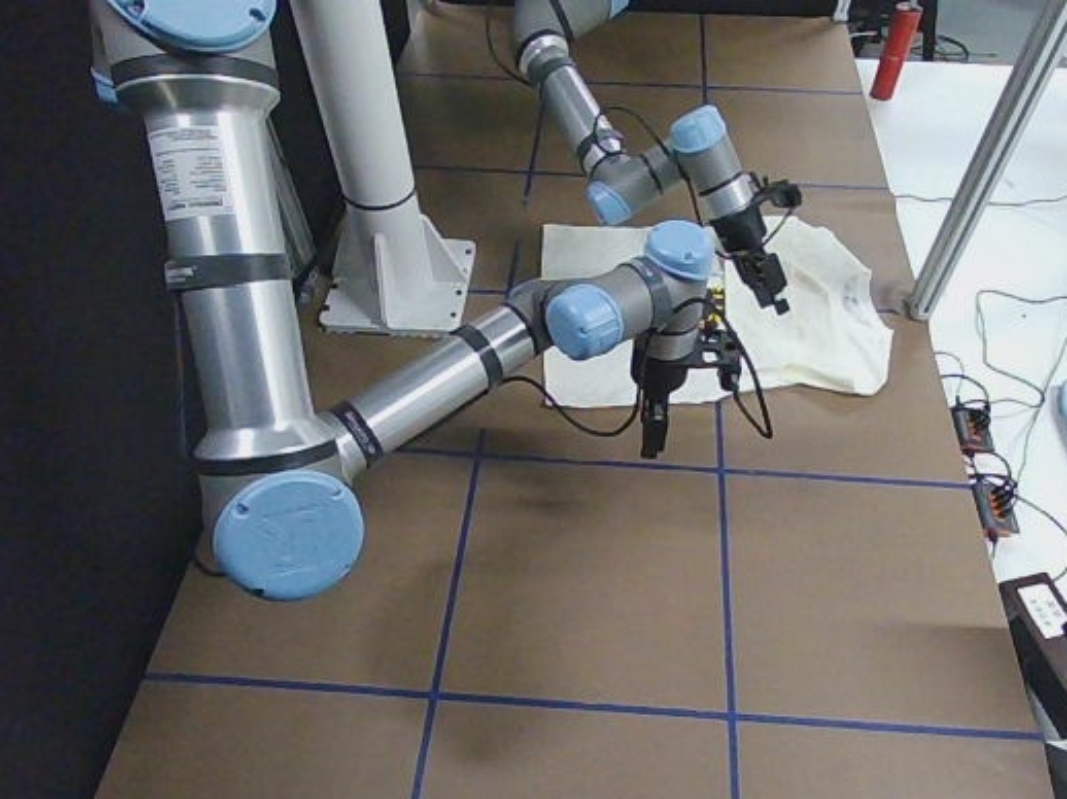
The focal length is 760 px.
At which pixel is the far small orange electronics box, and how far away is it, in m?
(971, 423), 1.380 m
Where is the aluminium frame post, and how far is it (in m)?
(1043, 52), 1.038 m
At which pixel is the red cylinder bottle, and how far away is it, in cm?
(905, 29), 194.6 cm
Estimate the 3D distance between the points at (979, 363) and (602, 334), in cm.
107.0
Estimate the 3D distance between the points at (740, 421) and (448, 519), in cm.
51.6
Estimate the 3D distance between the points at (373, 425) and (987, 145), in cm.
102.1
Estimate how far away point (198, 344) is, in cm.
60.3
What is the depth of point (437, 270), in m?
1.448
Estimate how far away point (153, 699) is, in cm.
102.0
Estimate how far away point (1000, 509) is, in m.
1.277
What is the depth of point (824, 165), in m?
1.727
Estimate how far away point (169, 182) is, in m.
0.568
